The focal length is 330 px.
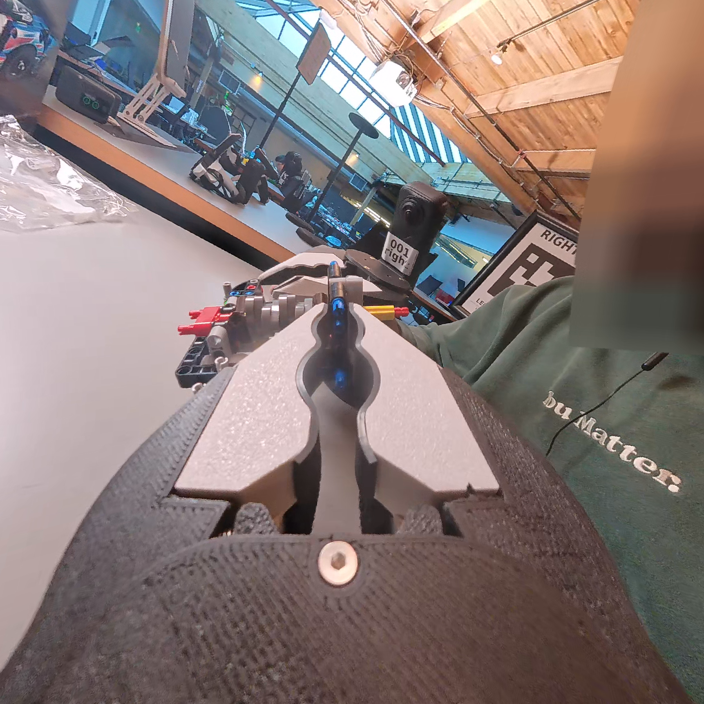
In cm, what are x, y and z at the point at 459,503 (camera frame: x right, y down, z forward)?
(2.0, 2.9, 6.5)

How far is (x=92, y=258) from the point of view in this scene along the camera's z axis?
1.082 feet

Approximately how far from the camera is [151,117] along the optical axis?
8.557ft

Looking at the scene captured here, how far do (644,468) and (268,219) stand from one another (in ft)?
3.050

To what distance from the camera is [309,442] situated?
0.244ft

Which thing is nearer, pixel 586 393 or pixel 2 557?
pixel 2 557

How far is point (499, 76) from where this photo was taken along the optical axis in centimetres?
416.0

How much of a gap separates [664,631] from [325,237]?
5.006 m

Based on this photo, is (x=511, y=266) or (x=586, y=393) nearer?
(x=586, y=393)

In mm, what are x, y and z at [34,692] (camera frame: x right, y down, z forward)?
(-39, 42, 41)

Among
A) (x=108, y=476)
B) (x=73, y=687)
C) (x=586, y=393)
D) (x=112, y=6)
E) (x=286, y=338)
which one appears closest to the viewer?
(x=73, y=687)

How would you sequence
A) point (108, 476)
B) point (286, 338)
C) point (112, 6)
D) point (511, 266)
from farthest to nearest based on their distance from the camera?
point (112, 6) → point (511, 266) → point (108, 476) → point (286, 338)

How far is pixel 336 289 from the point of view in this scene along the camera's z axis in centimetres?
15.1

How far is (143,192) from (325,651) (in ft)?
2.365

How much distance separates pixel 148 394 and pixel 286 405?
0.199m

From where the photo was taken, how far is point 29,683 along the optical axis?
0.042 m

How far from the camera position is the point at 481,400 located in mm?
87

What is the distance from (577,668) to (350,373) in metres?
0.109

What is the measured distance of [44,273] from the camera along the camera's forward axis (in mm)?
268

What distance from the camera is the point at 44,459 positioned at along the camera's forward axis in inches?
6.28

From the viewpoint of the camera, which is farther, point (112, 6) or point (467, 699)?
point (112, 6)

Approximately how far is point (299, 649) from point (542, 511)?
0.156 ft

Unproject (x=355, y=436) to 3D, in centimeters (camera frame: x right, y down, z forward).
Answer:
(0.2, 8.9, 35.6)
